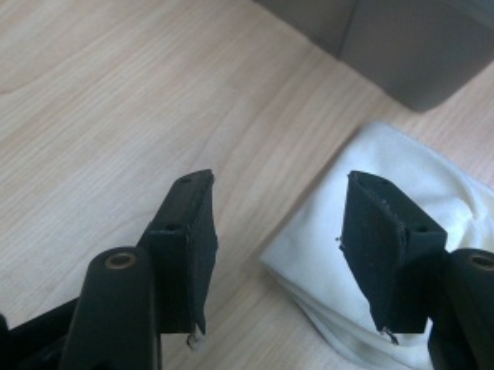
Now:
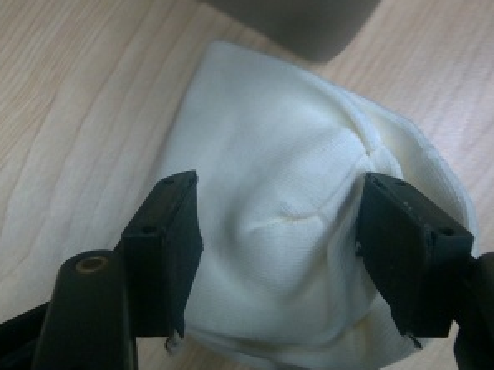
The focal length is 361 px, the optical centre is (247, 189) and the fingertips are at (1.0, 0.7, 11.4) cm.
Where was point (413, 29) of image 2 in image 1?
[486, 99]
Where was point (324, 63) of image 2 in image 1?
[421, 113]
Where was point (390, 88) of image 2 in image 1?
[468, 136]
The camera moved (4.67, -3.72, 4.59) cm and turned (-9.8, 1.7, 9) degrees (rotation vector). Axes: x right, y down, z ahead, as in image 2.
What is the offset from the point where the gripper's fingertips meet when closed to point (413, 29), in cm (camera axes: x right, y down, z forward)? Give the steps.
Match in image 1: (486, 99)
Lens distortion: small
With the camera's turn undone = (486, 99) rotated by (9.8, -1.7, -9) degrees = (464, -6)
Shift in x = 464 − 413 = 51 px
Pixels from centre = 464 − 247 = 217 px
Depth = (focal length × move right − pixels from centre × move ahead) / shift = (361 × 4.67 − 217 × 4.59) / 51 = (1685.87 − 996.03) / 51 = 689.84 / 51 = 13.5 cm
Right of the camera = (x − centre x) × depth / focal length = (413 − 247) × 13.5 / 361 = 6.2 cm
Down from the camera = (y − centre y) × depth / focal length = (29 − 189) × 13.5 / 361 = -6.0 cm
Offset = (right, down, depth) − fingertips = (6.2, -6.0, 13.5) − (1.0, 0.7, 11.4) = (5.2, -6.7, 2.1) cm
Between the fingers? no
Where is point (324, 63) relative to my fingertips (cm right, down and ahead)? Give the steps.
Match in image 1: (421, 113)
Lens distortion: small
With the camera's turn undone = (421, 113) rotated by (9.8, -1.7, -9) degrees = (398, 20)
Shift in x = 398 − 324 = 74 px
Pixels from centre = 398 − 247 = 151 px
Depth = (focal length × move right − pixels from centre × move ahead) / shift = (361 × 4.67 − 151 × 4.59) / 74 = (1685.87 − 693.09) / 74 = 992.78 / 74 = 13.4 cm
Right of the camera = (x − centre x) × depth / focal length = (324 − 247) × 13.4 / 361 = 2.9 cm
Down from the camera = (y − centre y) × depth / focal length = (63 − 189) × 13.4 / 361 = -4.7 cm
Offset = (right, down, depth) − fingertips = (2.9, -4.7, 13.4) − (1.0, 0.7, 11.4) = (1.9, -5.4, 2.0) cm
Between the fingers? no
